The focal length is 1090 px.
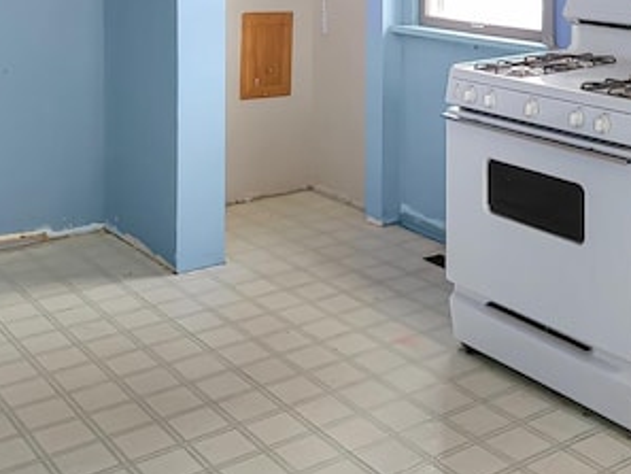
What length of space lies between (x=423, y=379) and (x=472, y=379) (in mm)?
153

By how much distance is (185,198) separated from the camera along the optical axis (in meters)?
4.53

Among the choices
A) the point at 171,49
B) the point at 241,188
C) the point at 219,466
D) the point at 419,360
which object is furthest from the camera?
the point at 241,188

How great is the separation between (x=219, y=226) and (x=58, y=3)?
1235mm

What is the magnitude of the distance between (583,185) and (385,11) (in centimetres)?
217

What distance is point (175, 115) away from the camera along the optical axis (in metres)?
4.46

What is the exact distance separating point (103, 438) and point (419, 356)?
105 centimetres

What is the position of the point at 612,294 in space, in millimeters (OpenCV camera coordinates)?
(805, 156, 2900)

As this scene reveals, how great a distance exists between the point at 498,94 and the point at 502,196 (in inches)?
12.3

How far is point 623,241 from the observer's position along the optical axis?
284cm

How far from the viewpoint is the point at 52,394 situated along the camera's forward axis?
3.45 m

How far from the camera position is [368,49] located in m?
5.00

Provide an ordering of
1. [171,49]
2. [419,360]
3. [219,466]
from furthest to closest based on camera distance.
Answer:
[171,49], [419,360], [219,466]

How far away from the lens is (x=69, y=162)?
5017 millimetres

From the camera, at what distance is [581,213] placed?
2968 millimetres

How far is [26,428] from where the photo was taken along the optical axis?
3.23 m

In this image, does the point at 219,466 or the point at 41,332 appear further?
the point at 41,332

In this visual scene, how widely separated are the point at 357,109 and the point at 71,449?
9.09 ft

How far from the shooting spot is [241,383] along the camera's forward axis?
347 cm

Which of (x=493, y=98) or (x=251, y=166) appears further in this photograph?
(x=251, y=166)

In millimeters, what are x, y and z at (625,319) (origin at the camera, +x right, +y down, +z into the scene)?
(832, 223, 2873)

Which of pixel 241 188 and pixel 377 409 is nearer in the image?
pixel 377 409

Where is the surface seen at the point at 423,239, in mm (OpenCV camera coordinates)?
(489, 9, 4889)
